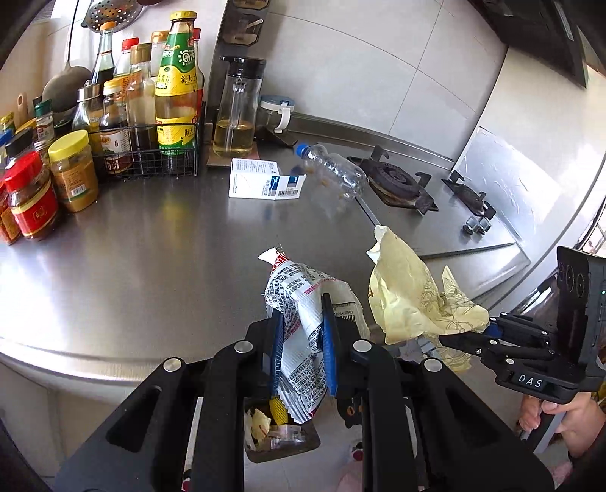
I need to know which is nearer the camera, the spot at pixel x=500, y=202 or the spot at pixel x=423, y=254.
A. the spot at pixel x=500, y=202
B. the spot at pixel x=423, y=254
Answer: B
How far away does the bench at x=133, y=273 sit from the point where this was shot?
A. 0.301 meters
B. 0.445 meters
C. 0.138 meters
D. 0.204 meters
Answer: D
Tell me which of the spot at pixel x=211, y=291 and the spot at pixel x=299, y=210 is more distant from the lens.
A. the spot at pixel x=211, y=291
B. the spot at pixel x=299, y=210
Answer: B
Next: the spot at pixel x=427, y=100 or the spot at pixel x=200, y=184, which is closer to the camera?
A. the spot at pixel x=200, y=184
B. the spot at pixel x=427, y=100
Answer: A
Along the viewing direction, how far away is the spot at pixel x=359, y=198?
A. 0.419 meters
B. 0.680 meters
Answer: A
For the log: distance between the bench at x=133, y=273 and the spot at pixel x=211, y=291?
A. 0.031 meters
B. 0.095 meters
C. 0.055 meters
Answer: B
